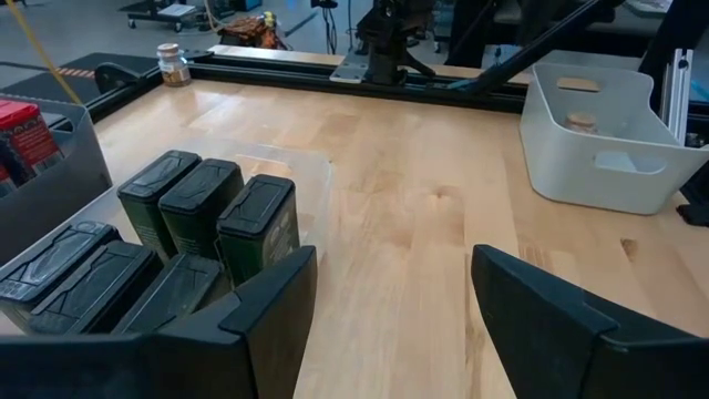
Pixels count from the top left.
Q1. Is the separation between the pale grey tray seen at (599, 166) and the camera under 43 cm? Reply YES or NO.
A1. YES.

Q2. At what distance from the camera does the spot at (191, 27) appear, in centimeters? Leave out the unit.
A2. 388.7

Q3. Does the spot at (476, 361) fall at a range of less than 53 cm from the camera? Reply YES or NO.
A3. YES.

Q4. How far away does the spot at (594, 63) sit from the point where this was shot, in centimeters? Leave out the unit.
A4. 69.4

